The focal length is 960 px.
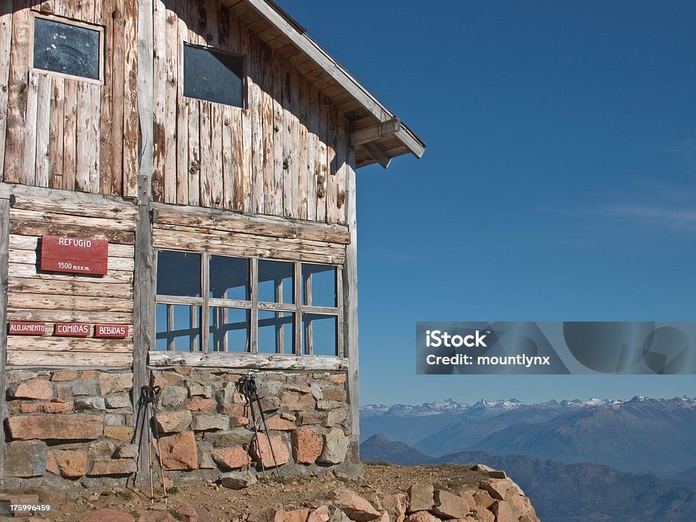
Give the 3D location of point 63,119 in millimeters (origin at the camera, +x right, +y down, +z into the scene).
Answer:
(-4310, -2137, 14477)

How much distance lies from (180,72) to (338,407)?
6300 mm

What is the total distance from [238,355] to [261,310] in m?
0.92

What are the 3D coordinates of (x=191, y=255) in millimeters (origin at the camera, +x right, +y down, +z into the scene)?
(-2567, -84, 15656)

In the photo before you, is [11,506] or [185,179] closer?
[11,506]

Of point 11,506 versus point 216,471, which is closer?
point 11,506

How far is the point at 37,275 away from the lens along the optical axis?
45.6ft

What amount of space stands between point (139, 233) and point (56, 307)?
5.81 ft

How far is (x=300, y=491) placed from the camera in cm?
1511

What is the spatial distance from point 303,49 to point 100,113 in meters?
3.66

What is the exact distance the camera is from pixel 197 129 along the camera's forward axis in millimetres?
15789

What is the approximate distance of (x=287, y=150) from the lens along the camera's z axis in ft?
55.0

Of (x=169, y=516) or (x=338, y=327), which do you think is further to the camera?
(x=338, y=327)

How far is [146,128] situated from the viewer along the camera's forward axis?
15203 mm

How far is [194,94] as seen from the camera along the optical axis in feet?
52.3

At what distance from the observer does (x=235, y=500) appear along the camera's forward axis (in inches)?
561

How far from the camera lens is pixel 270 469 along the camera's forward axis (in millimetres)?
15672

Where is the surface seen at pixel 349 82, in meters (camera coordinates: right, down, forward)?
(0.02, -3.13, 16.78)

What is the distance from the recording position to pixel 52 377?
1383 centimetres

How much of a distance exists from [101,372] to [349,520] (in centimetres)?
430

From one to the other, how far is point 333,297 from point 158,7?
19.0 ft
